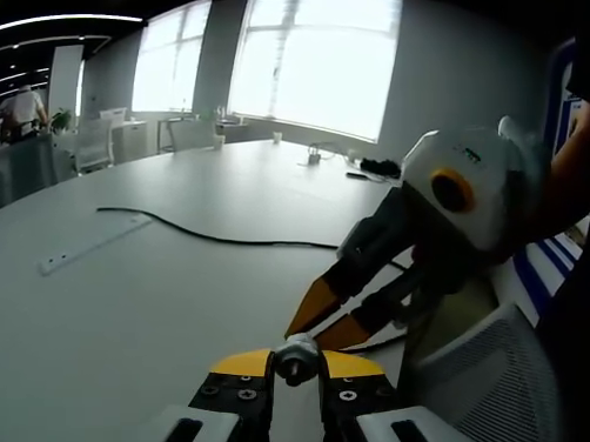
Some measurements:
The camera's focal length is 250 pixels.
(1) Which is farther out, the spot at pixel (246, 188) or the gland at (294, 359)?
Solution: the spot at pixel (246, 188)
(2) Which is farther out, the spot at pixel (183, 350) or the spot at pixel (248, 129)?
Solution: the spot at pixel (248, 129)
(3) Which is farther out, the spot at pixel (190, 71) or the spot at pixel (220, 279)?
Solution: the spot at pixel (190, 71)
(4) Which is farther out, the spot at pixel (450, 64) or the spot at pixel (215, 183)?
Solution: the spot at pixel (450, 64)
